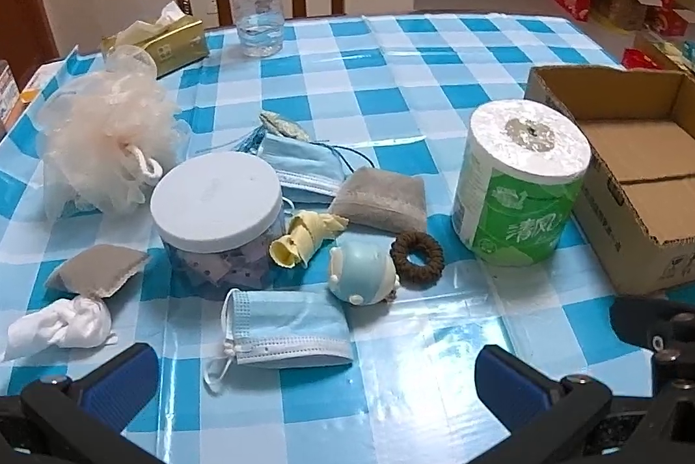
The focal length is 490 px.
A bar sliding in from the right side of the image would reach which one last, the white-lidded jar at 216,211 or the small blue plush toy at 364,276?
Answer:
The white-lidded jar
If pixels are streamed from the bottom row upward, does the white-lidded jar at 216,211 arrive after the blue face mask at 274,329?
Answer:
Yes
If a vertical line is drawn on the image halfway between the small blue plush toy at 364,276 and the white-lidded jar at 216,211, is the white-lidded jar at 216,211 to its right or left?
Answer:
Left
Which of the blue face mask at 274,329 or the white-lidded jar at 216,211 survives longer if the picture is cropped upward from its bottom?
Answer:
The white-lidded jar
